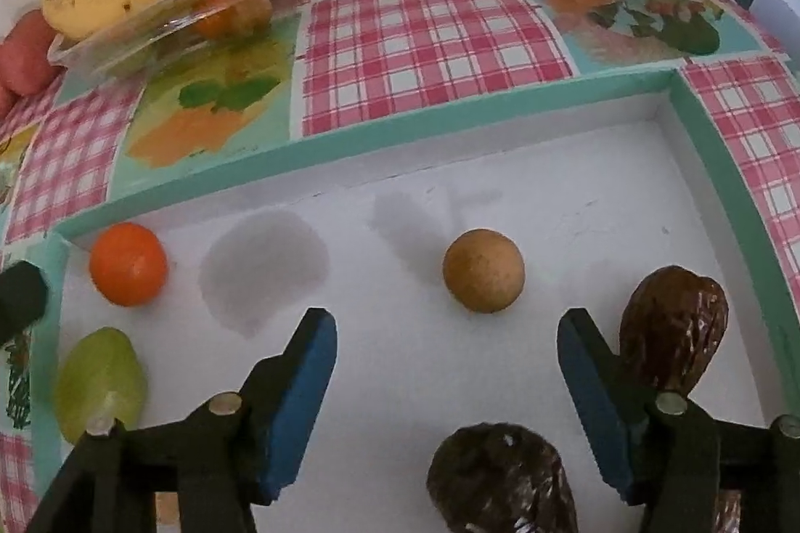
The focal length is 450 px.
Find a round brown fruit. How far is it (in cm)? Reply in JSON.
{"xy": [483, 272], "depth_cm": 13.4}
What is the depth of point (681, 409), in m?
0.066
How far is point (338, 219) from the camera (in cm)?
17.0
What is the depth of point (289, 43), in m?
0.229
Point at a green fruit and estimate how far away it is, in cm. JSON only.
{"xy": [101, 374], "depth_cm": 12.0}
